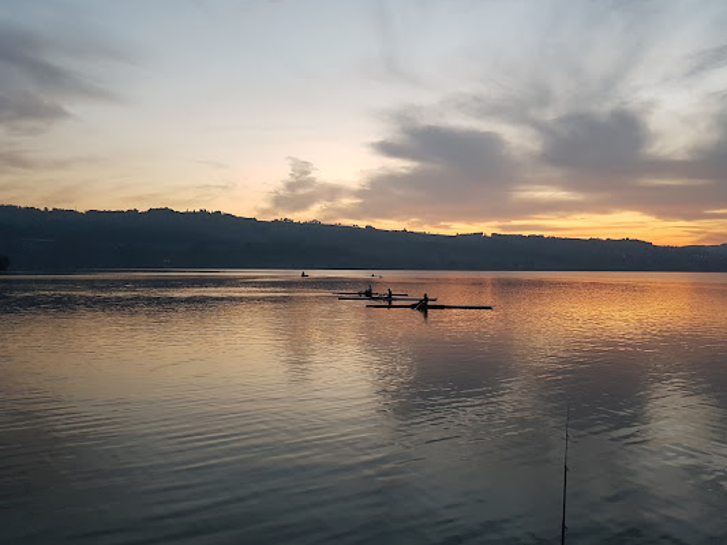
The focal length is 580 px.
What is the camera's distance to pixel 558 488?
1586cm

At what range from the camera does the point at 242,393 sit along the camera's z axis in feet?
91.4

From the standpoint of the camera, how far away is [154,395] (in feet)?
88.6

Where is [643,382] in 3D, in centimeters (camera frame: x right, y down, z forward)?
(1566, 617, 3199)

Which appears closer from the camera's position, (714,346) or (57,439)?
(57,439)

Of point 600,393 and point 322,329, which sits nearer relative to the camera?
point 600,393

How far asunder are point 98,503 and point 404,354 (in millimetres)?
28053

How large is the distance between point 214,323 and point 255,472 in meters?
44.6

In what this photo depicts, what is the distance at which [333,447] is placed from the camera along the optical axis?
63.3 feet

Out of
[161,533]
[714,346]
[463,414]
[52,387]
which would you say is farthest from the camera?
[714,346]

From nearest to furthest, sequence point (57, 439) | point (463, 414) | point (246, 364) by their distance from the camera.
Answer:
point (57, 439) → point (463, 414) → point (246, 364)

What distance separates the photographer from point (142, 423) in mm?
22309

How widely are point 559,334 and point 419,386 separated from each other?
29.1 meters

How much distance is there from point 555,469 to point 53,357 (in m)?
32.5

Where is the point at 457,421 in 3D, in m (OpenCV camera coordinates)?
(3.75, 5.96, 22.99)

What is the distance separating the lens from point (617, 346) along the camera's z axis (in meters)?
46.5

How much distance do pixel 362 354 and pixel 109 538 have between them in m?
28.5

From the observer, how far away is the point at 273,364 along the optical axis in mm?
36191

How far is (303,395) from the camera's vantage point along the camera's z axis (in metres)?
27.4

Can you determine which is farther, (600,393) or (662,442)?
(600,393)

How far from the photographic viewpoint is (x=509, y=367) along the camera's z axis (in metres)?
36.4

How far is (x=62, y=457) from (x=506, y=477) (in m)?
13.5

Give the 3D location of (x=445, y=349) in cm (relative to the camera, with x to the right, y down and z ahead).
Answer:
(627, 592, 4427)
